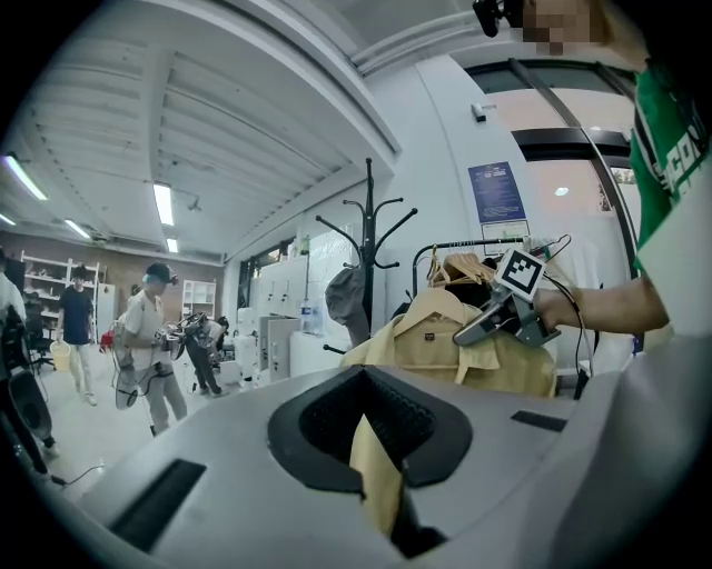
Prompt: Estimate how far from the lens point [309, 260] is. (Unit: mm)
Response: It's 1196 mm away.

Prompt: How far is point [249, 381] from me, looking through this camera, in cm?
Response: Looks like 218.6 cm.

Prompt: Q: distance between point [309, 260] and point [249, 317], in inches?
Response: 83.0 in or so.

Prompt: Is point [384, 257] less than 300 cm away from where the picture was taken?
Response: yep

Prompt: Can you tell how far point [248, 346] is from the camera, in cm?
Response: About 235.1 cm.

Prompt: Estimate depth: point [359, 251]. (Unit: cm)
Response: Close to 61.2 cm.

